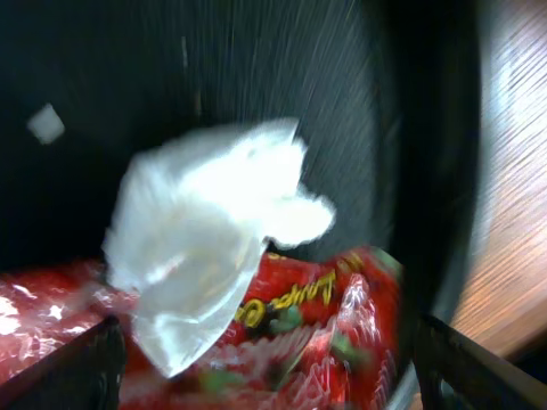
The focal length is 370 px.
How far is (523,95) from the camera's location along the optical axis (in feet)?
0.38

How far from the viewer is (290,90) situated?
0.332 ft

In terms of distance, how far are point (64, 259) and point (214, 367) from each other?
0.191ft

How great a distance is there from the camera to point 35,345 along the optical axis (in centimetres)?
9.1

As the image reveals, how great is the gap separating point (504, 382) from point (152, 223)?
0.257 feet

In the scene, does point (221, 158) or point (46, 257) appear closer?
point (221, 158)

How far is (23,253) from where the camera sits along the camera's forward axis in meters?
0.11

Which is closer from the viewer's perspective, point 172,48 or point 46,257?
point 172,48

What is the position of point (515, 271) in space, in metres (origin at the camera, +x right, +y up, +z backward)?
(0.098, -0.027, -0.148)

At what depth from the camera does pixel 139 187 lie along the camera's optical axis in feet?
0.29

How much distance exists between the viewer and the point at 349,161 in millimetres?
113

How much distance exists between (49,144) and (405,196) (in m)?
0.11

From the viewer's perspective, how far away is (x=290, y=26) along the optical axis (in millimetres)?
94

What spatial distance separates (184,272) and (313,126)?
0.05m

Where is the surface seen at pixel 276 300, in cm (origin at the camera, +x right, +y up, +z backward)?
(0.1, -2.6, -10.3)

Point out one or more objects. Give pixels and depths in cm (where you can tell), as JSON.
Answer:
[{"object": "red wrapper", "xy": [328, 330]}, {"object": "white tissue", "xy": [204, 251], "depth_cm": 9.1}, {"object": "round black tray", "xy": [78, 68], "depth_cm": 9.2}]

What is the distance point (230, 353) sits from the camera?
3.93 inches
